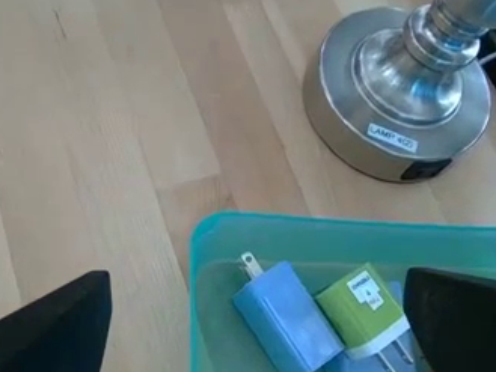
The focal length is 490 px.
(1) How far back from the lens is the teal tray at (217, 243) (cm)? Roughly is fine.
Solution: 28 cm
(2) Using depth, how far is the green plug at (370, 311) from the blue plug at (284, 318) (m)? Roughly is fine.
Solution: 0.04 m
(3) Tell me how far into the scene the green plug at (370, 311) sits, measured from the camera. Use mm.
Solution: 245 mm
